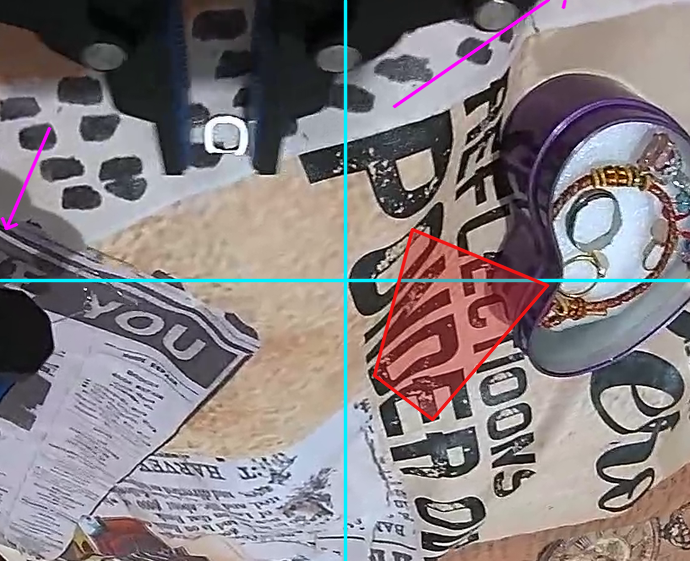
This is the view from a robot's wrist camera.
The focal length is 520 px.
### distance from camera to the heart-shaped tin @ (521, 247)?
0.173 meters

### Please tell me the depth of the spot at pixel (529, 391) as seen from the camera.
0.231 meters

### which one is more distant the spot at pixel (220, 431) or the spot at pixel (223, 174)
the spot at pixel (220, 431)

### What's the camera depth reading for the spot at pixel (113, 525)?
0.273 meters

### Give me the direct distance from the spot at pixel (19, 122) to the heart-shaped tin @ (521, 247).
0.158 meters

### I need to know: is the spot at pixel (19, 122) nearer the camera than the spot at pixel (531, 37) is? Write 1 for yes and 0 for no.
1

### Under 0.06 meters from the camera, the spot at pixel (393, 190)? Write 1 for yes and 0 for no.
0

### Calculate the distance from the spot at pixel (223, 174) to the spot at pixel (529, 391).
0.177 meters

